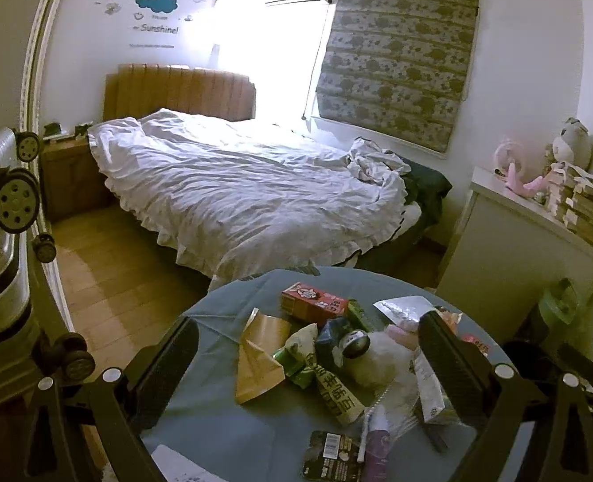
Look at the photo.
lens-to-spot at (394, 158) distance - 1.72 metres
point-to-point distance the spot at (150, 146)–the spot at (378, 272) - 1.50 metres
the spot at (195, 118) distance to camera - 2.01 metres
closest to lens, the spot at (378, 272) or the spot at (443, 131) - The spot at (378, 272)
